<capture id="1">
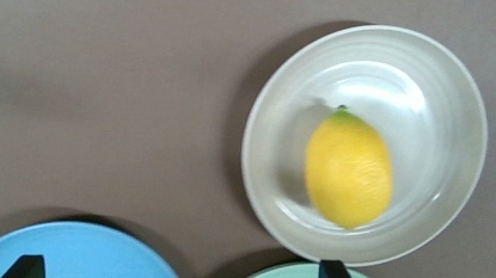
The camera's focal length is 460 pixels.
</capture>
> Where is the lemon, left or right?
right
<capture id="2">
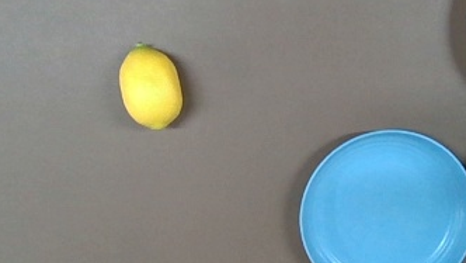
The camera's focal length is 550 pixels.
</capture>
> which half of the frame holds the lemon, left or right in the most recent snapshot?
left
